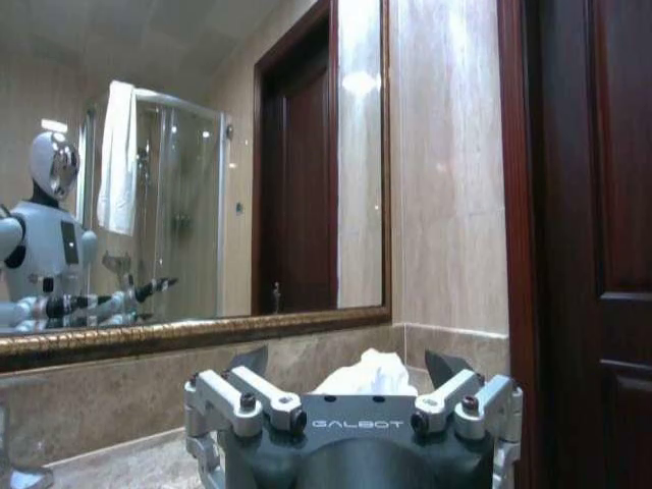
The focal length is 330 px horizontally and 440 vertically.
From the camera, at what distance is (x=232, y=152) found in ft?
7.273

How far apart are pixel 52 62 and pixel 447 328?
98.29 inches

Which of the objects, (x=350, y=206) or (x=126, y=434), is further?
(x=350, y=206)

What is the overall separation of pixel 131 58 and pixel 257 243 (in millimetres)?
1354

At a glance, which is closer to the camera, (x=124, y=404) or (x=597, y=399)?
(x=124, y=404)

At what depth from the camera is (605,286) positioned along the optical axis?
0.863 metres

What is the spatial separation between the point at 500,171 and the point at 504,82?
0.639 ft

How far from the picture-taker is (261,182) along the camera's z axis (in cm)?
195.8

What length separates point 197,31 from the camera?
2.082 metres

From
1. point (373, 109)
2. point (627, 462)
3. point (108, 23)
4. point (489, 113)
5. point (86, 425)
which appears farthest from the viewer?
point (108, 23)

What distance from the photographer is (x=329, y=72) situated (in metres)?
1.549

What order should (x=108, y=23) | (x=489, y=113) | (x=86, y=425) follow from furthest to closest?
1. (x=108, y=23)
2. (x=489, y=113)
3. (x=86, y=425)

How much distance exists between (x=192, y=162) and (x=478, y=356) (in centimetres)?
206.2

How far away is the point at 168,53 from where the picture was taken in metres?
2.224

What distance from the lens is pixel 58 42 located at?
208.6 centimetres

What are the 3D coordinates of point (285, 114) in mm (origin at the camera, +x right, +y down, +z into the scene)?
(-254, -592, 1950)

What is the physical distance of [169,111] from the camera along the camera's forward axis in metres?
2.167

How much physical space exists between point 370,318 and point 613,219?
0.679 m

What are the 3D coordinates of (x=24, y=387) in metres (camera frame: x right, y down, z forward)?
(-0.482, 0.165, 0.527)

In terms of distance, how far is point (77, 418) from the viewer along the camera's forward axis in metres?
0.567

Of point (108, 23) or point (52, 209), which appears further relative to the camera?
point (108, 23)

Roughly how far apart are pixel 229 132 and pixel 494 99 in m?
1.741

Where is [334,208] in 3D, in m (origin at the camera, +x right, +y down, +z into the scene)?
(0.024, -0.133, 1.456)
